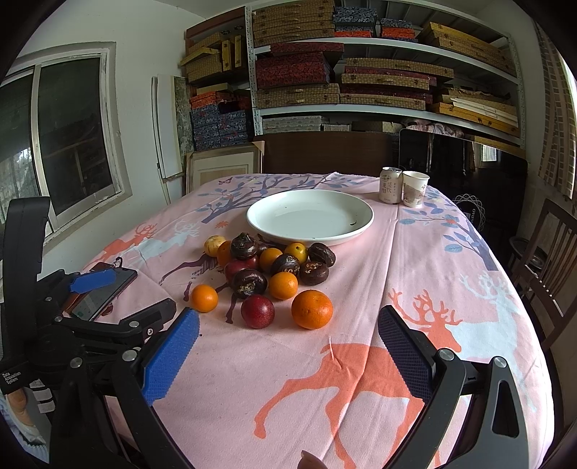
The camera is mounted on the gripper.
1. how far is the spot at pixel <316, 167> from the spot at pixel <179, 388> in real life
about 53.1 in
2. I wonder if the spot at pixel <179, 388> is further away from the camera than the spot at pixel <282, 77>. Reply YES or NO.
NO
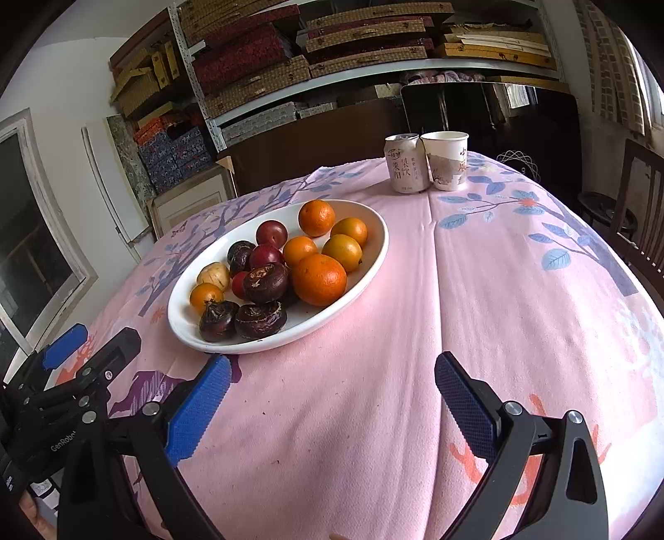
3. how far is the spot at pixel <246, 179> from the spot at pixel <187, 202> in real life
about 14.7 in
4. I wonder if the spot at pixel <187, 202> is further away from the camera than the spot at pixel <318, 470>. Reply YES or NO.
YES
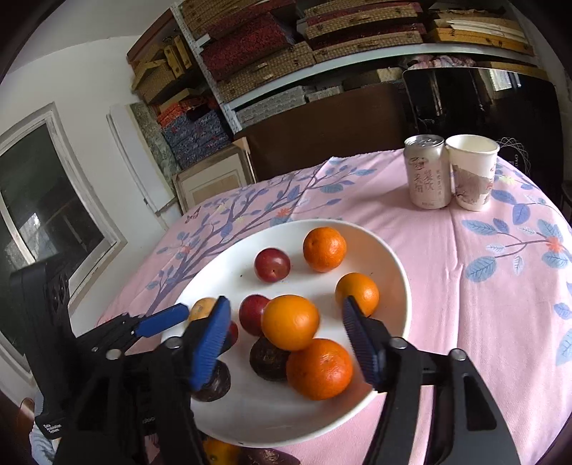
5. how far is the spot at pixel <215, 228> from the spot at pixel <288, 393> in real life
about 15.3 in
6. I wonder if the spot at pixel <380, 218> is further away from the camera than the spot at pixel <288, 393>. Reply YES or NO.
YES
